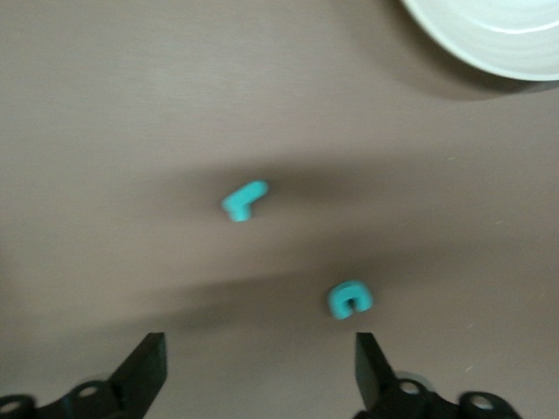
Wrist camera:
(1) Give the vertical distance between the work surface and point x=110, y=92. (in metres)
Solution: 0.000 m
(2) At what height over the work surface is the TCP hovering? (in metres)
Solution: 0.062 m
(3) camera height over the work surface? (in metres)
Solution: 0.208 m
